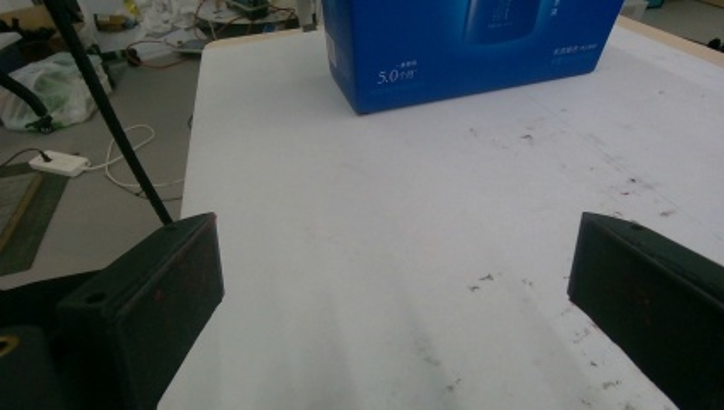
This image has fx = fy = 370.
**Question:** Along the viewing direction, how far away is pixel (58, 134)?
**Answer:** Approximately 1.781 metres

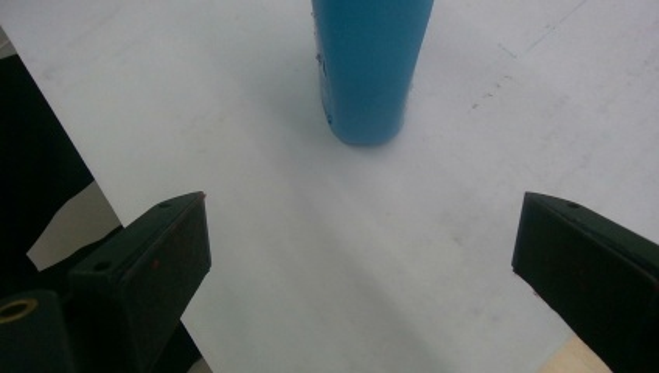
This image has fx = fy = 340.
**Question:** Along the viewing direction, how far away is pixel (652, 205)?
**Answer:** Approximately 0.208 metres

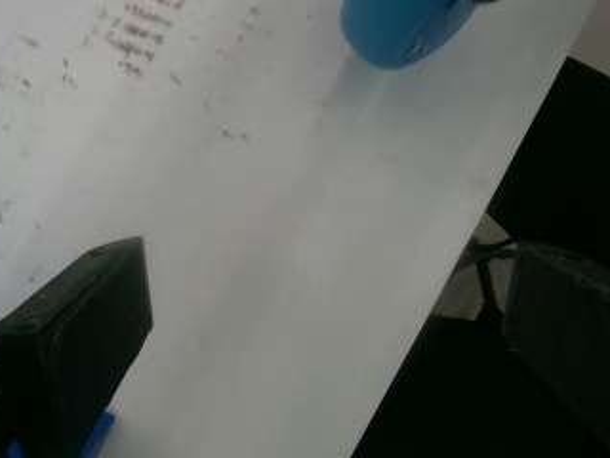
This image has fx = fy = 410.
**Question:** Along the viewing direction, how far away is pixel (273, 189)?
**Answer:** Approximately 0.276 metres

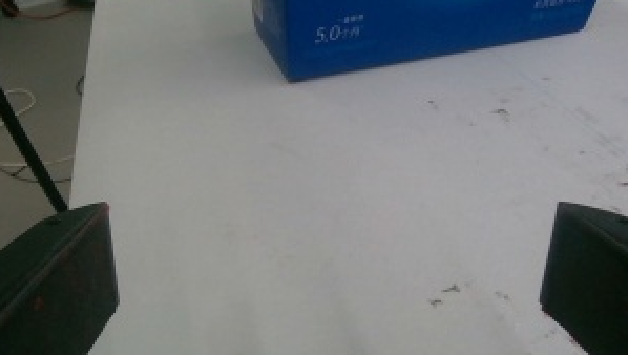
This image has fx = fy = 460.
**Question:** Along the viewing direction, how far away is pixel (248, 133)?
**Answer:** Approximately 0.257 metres

